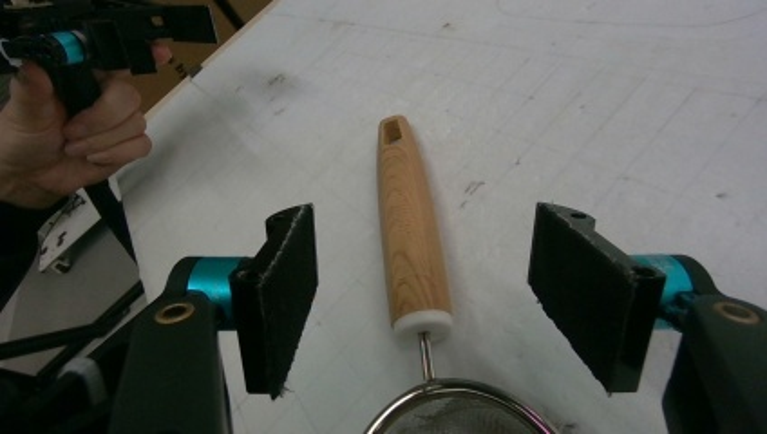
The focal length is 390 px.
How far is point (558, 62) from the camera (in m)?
0.193
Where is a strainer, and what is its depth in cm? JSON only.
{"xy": [449, 405], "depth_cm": 11.6}
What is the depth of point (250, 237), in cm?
22.6
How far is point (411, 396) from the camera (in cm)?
11.9
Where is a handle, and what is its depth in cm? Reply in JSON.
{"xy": [413, 263], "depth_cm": 14.2}
